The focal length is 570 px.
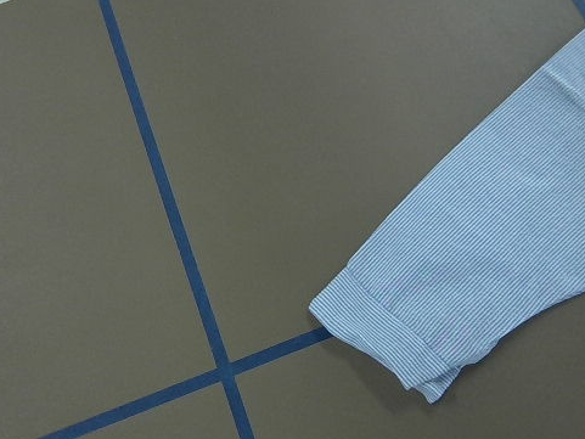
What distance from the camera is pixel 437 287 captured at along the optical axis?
431 millimetres

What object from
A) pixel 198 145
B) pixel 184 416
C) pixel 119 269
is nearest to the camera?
pixel 184 416

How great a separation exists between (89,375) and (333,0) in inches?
15.02

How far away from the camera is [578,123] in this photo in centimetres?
46.7

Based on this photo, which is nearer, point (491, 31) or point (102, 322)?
point (102, 322)

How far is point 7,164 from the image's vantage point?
19.19 inches

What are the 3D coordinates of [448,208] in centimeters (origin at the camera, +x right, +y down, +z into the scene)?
(12.4, -0.9, 44.8)

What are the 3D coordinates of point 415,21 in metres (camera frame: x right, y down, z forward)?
(0.110, -0.178, 0.507)

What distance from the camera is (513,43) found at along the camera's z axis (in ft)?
1.622

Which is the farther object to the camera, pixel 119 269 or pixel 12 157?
pixel 12 157

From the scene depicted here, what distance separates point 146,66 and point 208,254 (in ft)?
0.609

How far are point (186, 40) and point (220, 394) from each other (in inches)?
12.19

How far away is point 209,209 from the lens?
464mm

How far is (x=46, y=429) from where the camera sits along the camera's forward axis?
0.419 metres

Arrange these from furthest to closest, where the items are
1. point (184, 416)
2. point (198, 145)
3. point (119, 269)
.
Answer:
point (198, 145), point (119, 269), point (184, 416)

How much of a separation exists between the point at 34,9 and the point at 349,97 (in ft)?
1.014

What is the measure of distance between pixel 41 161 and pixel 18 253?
8.2cm

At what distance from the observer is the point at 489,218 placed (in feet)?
1.456

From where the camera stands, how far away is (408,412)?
408 mm

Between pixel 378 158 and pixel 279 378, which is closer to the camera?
pixel 279 378

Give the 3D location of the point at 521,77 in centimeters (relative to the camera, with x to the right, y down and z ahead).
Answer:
(19.6, -12.2, 48.4)

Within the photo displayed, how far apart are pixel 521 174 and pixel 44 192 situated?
394 mm

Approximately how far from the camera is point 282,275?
0.444 meters
